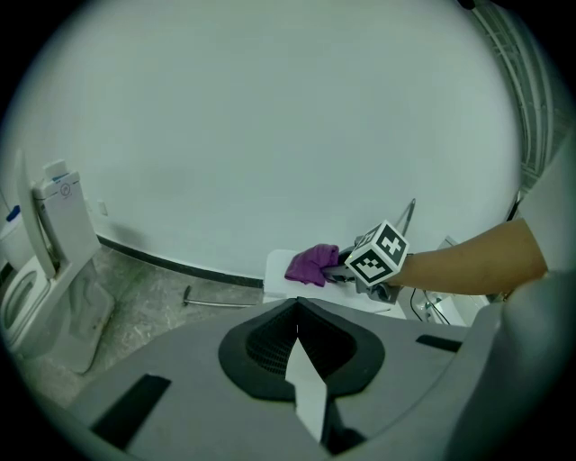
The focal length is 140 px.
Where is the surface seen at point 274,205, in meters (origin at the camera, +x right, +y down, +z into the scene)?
(-0.075, -0.102, 0.560)

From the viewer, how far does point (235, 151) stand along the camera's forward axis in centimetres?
43.5

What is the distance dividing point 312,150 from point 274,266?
41.8cm

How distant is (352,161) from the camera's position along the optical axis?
479 mm

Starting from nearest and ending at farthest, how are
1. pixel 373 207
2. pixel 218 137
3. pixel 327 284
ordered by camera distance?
pixel 327 284 < pixel 218 137 < pixel 373 207

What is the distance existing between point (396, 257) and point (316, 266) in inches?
7.43

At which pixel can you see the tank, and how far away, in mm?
[277,277], 323 mm

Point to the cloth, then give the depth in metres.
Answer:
(312, 265), 0.329 metres

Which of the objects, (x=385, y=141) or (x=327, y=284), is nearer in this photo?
(x=327, y=284)

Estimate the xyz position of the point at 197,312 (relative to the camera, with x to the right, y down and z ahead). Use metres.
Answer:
(-0.505, 0.442, 0.576)

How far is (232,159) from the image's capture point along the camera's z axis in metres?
0.450

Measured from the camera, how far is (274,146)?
440mm

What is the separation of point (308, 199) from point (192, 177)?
0.490 m

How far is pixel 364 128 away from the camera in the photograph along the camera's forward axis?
0.409 meters

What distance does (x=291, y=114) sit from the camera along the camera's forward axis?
1.261ft

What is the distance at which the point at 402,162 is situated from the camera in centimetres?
47.4

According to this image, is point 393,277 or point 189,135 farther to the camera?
point 189,135

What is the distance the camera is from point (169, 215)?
53.2 centimetres

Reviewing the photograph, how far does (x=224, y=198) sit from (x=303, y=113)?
441mm
